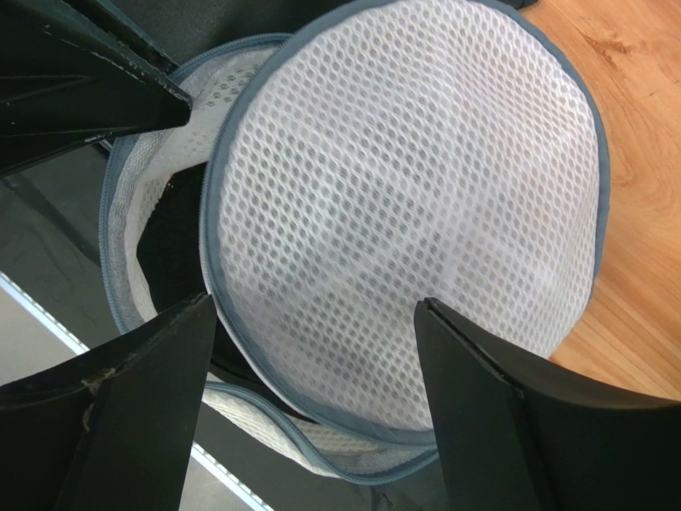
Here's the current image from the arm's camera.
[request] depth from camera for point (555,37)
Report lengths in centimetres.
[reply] 24.0
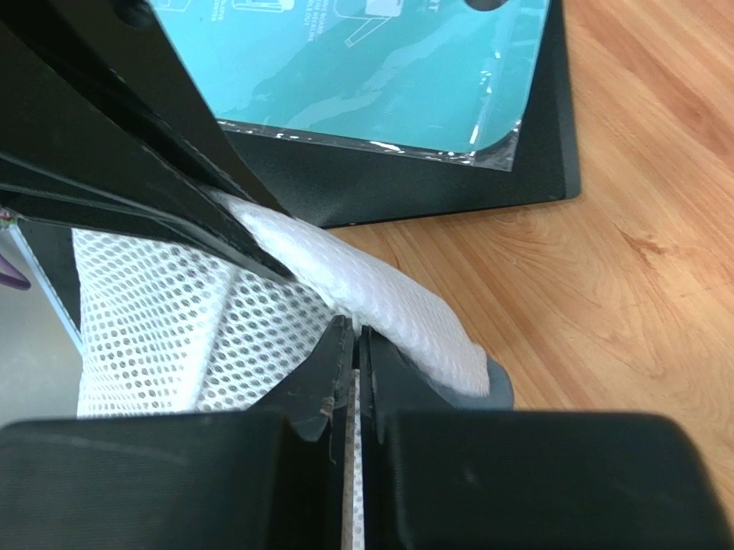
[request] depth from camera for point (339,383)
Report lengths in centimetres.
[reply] 9.4
